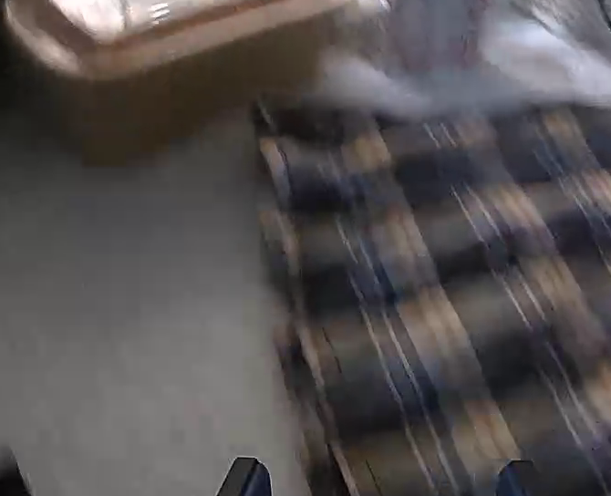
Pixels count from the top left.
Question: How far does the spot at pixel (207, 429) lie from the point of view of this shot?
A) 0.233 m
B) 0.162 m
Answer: B

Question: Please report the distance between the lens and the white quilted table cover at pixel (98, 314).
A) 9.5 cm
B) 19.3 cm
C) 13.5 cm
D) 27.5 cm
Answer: B

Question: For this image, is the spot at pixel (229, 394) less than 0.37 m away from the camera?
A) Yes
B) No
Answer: A

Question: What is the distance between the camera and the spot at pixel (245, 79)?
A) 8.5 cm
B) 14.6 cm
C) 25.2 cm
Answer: C

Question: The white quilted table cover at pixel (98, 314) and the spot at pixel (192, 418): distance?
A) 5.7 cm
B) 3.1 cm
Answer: A

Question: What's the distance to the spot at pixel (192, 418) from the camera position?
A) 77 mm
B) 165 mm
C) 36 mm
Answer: B

